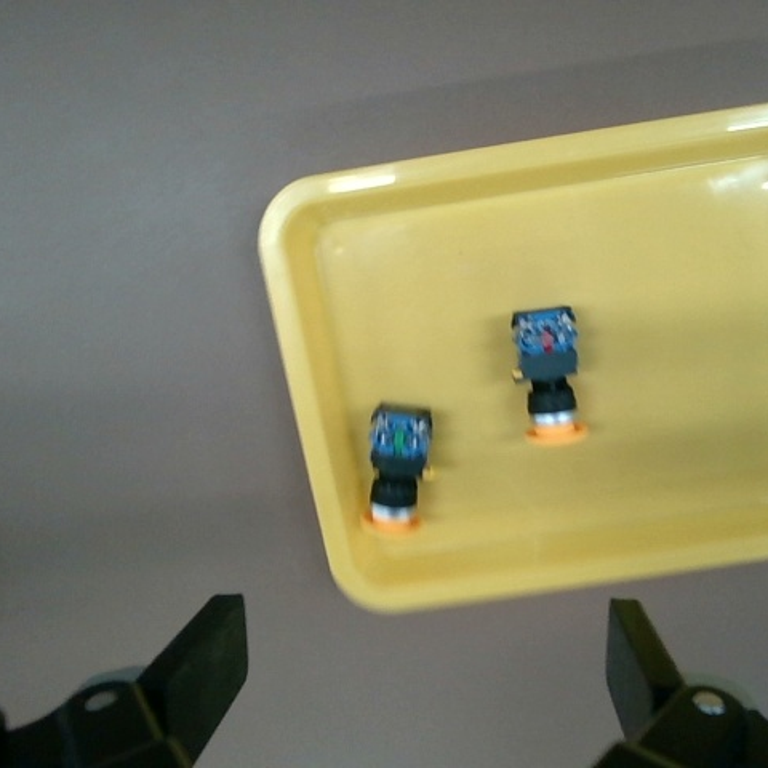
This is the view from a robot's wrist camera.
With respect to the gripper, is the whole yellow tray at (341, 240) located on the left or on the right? left
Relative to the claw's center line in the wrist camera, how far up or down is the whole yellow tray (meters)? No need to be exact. up: 0.12
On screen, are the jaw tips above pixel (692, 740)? yes
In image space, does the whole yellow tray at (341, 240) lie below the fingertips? no
